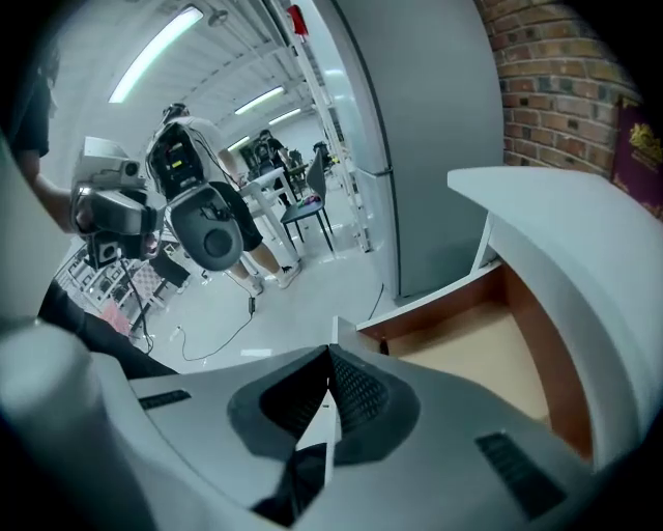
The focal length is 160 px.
So how far away from us is the spot at pixel column 286, row 215 in this picture?
=> 126.2 cm
Need depth of the spot at pixel column 467, row 212 from the camera.
=> 47.6 cm
How far is the spot at pixel column 397, row 252 from me, looking through this camera?
=> 60.4 cm
what is distance of the spot at pixel column 423, row 330 to the camera
=> 27.7 cm
Is it the spot at pixel column 352, row 236 or the spot at pixel column 371, row 128 that's farther from the camera?
=> the spot at pixel column 352, row 236
Please tell me the depth of the spot at pixel column 368, row 282 as seen from the camera.
=> 100.8 cm
